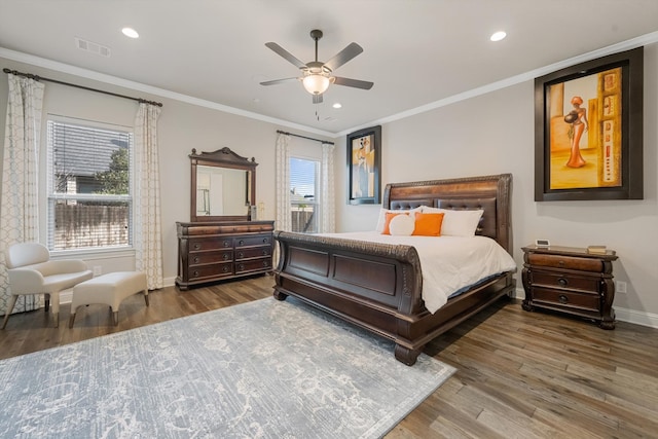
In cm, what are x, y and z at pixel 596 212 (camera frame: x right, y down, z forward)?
(312, -8, 321)

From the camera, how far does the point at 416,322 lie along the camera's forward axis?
219 cm

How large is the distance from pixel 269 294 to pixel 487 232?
3225 mm

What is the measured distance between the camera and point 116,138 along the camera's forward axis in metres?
4.00

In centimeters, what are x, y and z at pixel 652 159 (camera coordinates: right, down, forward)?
(339, -62, 289)

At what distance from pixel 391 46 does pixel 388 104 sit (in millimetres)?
1700

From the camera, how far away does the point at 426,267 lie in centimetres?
230

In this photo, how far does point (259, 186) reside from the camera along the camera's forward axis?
17.8 ft

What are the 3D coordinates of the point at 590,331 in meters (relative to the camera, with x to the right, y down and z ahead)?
(2.65, 1.13, 2.79)

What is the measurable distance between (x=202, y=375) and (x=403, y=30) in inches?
140

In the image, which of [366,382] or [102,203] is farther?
[102,203]

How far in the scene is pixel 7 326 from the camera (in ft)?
9.36

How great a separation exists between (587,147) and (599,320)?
193cm

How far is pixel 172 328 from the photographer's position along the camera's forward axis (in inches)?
111

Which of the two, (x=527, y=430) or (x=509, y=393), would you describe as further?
(x=509, y=393)

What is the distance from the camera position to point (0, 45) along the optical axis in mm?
3080

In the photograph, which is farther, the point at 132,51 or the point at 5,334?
the point at 132,51

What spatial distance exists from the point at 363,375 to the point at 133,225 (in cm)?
394

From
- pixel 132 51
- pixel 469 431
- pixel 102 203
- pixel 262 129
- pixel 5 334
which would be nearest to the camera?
pixel 469 431

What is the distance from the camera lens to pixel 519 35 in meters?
2.84

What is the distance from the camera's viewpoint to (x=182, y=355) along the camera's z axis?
2307 mm

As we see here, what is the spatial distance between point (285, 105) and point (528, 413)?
4.87 meters

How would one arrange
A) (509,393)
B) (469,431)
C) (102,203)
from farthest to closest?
(102,203)
(509,393)
(469,431)
